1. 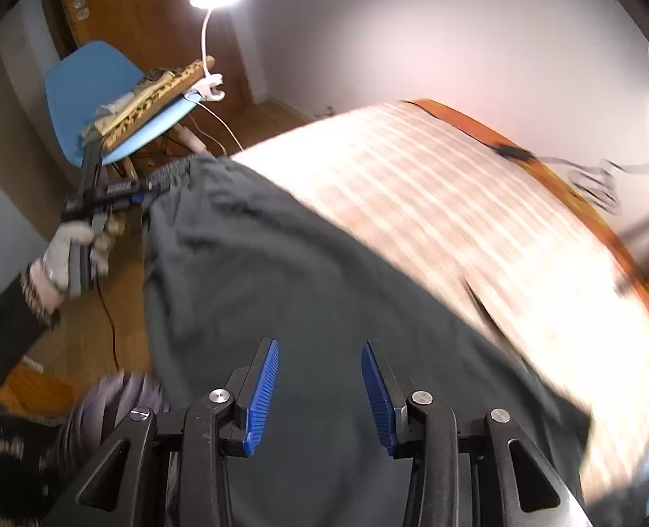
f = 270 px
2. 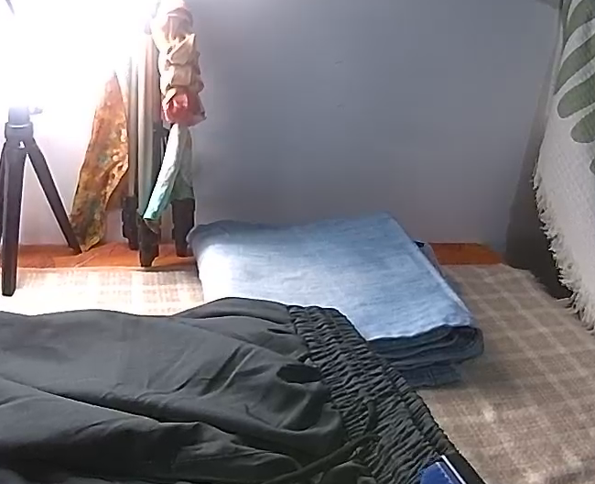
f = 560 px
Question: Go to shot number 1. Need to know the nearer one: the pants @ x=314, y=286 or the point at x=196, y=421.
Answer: The point at x=196, y=421.

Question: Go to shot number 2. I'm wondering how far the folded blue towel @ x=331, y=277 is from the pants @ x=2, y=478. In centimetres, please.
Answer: 37 cm.

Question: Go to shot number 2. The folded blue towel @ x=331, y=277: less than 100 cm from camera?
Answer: Yes.

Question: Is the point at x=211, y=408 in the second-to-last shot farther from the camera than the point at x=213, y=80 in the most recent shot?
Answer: No.

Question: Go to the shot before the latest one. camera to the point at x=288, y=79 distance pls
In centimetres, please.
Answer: 107 cm.

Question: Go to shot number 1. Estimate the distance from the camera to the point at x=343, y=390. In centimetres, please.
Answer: 19 cm.

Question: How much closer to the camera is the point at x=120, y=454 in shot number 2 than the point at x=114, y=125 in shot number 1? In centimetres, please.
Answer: 11 cm.

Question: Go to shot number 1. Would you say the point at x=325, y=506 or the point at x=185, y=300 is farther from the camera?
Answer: The point at x=185, y=300.

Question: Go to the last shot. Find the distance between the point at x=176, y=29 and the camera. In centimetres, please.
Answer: 52 cm.

